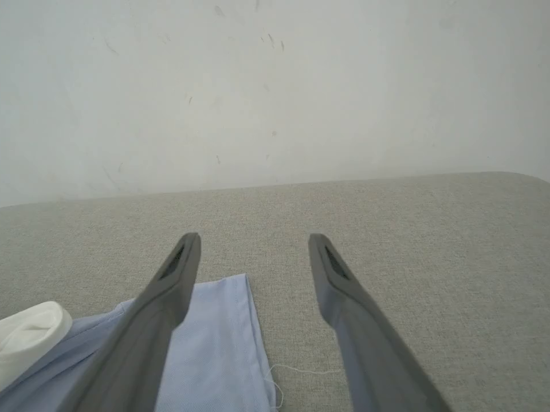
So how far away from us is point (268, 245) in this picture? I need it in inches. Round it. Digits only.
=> 13
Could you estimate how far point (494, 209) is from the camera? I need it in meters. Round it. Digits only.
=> 0.38
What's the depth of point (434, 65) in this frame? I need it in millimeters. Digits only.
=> 485
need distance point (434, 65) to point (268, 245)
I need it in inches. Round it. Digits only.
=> 17
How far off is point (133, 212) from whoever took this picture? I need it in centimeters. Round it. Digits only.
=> 43
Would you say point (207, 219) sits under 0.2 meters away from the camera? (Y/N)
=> N.
